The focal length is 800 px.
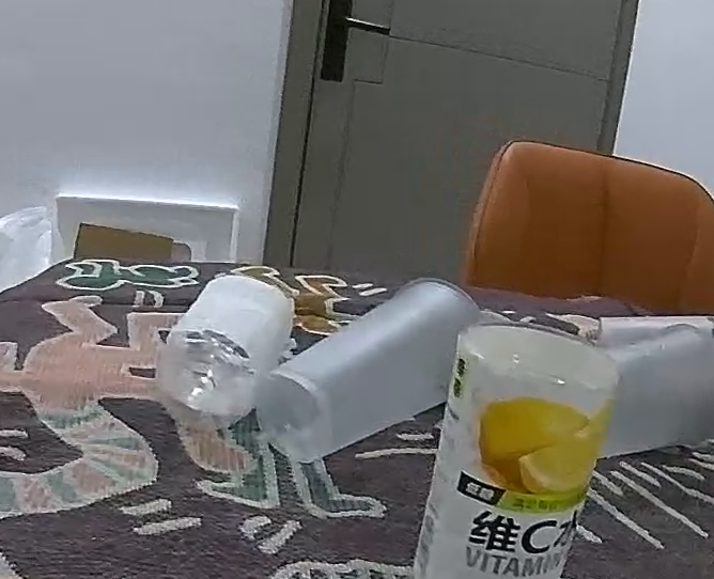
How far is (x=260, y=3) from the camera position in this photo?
71.54 inches

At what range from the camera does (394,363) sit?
46.8cm

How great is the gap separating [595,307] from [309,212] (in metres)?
1.206

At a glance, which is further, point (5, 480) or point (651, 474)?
point (651, 474)

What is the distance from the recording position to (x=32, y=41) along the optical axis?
1.757 m

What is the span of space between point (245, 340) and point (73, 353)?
15.2 centimetres

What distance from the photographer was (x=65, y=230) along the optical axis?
6.147ft

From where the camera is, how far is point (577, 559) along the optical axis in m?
0.381

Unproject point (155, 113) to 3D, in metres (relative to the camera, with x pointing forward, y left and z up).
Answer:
(1.859, 0.477, 0.435)

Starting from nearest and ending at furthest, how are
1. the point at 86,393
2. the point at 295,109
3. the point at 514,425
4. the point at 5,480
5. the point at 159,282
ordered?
the point at 514,425 → the point at 5,480 → the point at 86,393 → the point at 159,282 → the point at 295,109

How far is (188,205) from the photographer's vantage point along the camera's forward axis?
6.276 feet

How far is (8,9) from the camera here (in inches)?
67.83

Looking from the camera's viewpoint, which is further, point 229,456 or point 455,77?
point 455,77

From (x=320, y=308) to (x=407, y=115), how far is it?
1.357 m

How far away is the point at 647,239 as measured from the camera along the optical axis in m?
1.112

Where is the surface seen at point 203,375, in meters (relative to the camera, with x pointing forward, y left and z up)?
(0.437, 0.085, -0.047)

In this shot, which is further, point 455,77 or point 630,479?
point 455,77

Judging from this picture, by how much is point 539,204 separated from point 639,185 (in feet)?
0.645

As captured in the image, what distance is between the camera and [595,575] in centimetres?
37.1

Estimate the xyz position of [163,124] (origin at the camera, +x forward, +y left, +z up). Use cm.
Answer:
(186.7, 46.0, 40.9)

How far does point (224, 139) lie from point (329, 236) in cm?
35.7

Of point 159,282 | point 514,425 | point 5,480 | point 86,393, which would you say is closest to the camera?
point 514,425

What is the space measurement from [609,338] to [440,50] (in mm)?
1448
